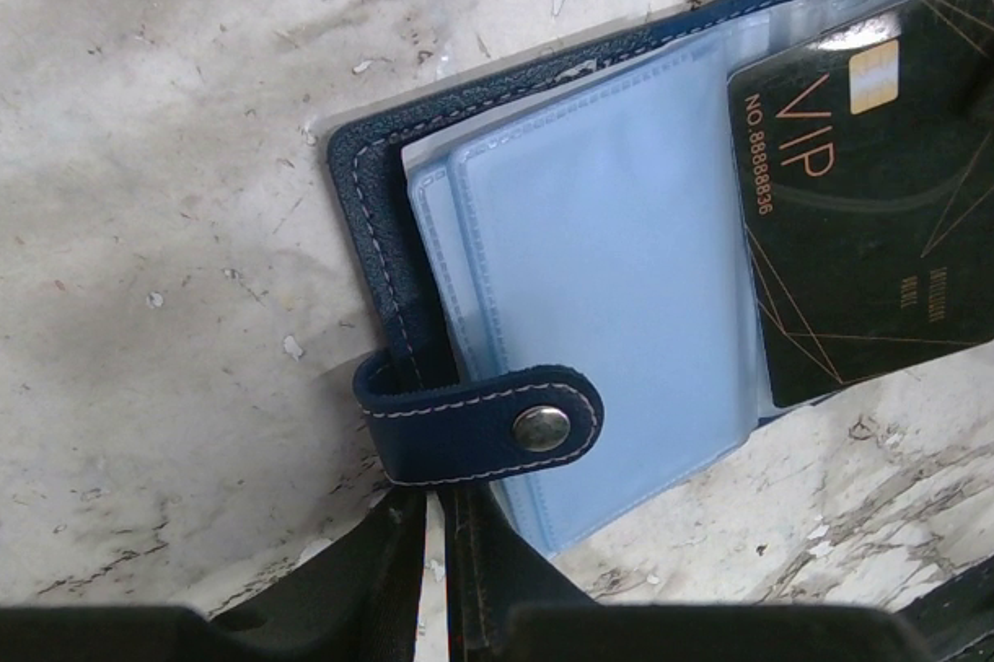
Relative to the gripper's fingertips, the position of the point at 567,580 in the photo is lower.
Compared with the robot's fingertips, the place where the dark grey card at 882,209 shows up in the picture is higher.
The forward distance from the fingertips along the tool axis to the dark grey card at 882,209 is 1.4 inches.
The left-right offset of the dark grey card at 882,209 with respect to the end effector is 3.5 inches to the right.
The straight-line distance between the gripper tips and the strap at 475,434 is 1.3 inches.
